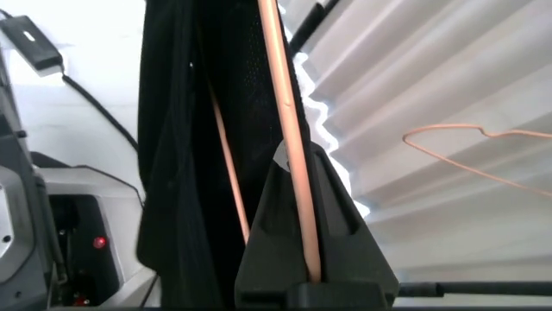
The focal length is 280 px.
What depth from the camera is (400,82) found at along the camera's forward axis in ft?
4.03

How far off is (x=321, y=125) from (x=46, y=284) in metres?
1.42

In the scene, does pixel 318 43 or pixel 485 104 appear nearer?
pixel 485 104

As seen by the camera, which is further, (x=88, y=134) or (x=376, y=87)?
(x=376, y=87)

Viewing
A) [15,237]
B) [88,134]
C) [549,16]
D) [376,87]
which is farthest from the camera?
[376,87]

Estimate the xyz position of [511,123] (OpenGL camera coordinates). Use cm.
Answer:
(78.4, 10.8, -90.4)

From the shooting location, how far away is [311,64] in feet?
5.49

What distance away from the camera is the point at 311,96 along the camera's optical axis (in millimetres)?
1632

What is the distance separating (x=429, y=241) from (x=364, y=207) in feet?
1.18

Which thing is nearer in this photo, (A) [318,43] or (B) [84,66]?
(B) [84,66]

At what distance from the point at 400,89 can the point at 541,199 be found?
2.090 feet

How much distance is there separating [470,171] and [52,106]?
1.54 meters

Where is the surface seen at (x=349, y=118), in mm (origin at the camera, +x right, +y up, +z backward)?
(408, 199, -1501)

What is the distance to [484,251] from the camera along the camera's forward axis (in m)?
1.02

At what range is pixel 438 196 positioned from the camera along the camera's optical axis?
3.759 ft

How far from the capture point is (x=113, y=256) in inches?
28.46

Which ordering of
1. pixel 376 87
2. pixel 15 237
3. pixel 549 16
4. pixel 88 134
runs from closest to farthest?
1. pixel 15 237
2. pixel 549 16
3. pixel 88 134
4. pixel 376 87

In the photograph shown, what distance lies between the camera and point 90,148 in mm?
982

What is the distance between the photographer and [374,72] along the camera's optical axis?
4.396 feet

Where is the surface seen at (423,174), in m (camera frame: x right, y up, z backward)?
(0.646, -0.083, -1.196)

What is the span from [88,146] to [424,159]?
4.339ft

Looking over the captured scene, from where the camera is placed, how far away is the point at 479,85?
96.6 cm

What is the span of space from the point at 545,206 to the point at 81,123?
5.188ft
